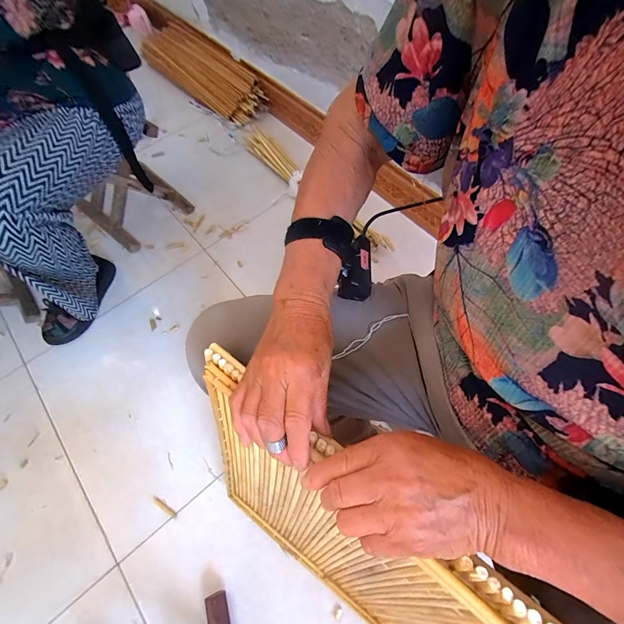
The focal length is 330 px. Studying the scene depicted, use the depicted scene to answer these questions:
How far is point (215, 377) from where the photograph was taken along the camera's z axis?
29.6 cm

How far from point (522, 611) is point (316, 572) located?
1.482 feet

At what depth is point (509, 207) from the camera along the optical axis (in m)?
0.198

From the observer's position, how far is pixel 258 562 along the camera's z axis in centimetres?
59.0

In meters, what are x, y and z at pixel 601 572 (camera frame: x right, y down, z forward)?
(0.158, 0.142, 0.178)

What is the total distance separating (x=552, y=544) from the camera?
0.189m

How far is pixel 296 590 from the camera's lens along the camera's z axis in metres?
0.568

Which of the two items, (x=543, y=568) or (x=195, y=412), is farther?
(x=195, y=412)

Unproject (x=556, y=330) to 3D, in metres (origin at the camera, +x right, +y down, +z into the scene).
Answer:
(0.150, 0.011, 0.201)

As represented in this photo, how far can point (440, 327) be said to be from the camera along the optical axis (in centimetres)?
33.7

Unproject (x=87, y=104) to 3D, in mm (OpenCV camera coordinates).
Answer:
(-405, -374, 589)

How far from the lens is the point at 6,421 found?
67.4 centimetres

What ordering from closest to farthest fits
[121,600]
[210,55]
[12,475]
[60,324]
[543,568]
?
[543,568], [121,600], [12,475], [60,324], [210,55]

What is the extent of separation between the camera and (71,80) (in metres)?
0.570

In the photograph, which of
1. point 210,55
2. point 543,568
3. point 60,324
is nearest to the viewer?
point 543,568

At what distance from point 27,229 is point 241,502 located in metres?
0.566

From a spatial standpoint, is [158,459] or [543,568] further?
[158,459]

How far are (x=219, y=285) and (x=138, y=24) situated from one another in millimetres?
968

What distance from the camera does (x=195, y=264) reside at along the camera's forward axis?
0.848 meters

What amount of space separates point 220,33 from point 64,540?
4.314 ft

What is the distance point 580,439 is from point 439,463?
0.341 feet

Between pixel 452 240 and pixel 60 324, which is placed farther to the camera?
pixel 60 324

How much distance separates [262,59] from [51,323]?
2.881ft
